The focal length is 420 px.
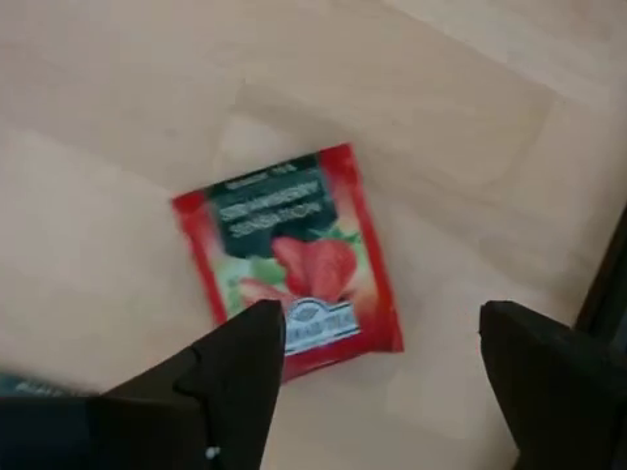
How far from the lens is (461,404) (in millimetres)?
160

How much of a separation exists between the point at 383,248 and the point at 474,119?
0.060m

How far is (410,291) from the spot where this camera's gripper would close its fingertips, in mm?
53

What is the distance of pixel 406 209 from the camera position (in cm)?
15.6

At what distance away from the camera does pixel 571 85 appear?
15.7cm

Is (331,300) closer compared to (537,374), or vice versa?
(537,374)

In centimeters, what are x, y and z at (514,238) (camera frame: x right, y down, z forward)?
(7.8, 0.1, 15.8)

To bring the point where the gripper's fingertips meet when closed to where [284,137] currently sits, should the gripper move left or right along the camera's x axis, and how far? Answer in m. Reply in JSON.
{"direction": "left", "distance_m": 0.028}

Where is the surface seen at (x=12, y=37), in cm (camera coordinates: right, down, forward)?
(-10.0, -6.6, 14.6)

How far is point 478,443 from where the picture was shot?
0.528 feet

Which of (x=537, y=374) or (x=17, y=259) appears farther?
(x=17, y=259)

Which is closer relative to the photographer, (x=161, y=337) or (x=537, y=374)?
(x=537, y=374)

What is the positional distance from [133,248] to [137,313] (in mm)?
23

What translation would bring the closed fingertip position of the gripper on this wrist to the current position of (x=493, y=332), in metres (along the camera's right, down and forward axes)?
(0.023, 0.003, -0.015)

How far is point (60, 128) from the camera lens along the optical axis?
0.148 m

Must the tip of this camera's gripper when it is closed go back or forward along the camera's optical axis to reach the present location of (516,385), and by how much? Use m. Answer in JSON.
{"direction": "back", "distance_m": 0.025}

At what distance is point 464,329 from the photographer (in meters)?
0.159

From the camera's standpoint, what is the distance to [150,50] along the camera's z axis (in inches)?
5.86

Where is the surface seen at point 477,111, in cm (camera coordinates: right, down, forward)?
(6.2, -4.7, 15.6)

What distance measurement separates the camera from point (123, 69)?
0.488 ft

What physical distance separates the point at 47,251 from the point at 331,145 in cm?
10.5

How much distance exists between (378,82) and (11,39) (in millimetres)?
125

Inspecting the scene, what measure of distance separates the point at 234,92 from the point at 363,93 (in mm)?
46

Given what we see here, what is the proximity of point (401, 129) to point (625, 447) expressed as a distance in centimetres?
12.1

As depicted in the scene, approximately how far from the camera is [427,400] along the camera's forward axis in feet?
0.522
